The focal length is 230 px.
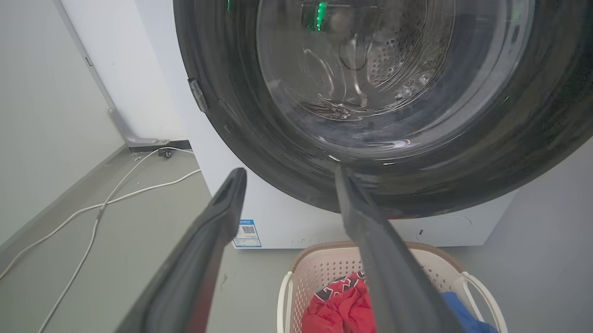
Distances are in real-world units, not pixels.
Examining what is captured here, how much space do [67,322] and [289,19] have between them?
82.9 cm

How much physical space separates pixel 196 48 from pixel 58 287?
0.792m

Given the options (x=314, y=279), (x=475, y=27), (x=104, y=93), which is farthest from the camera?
(x=104, y=93)

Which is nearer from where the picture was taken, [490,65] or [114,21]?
[490,65]

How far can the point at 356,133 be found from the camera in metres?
0.393

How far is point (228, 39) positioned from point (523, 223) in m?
0.842

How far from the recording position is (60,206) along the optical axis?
0.829 meters

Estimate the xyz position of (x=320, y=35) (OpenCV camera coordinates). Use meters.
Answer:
(0.037, -0.181, 0.328)

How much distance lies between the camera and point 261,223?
0.525 m

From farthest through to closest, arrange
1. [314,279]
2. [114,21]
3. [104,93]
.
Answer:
1. [104,93]
2. [114,21]
3. [314,279]

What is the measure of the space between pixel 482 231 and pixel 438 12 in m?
0.477

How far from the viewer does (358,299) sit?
1.352 feet

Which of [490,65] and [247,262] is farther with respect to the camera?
[247,262]

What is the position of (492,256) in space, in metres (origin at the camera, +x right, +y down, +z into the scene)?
(0.482, 0.236, 0.533)

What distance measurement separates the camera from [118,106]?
103.8 cm

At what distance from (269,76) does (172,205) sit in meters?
0.698

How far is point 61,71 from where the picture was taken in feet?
2.684

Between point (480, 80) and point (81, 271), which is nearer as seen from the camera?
point (480, 80)

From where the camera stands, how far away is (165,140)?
1.117 m

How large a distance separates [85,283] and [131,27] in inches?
34.73

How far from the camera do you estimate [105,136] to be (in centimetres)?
101.0

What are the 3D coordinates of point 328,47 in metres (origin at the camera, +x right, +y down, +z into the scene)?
(0.049, -0.168, 0.337)

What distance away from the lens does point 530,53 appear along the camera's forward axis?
0.258 metres
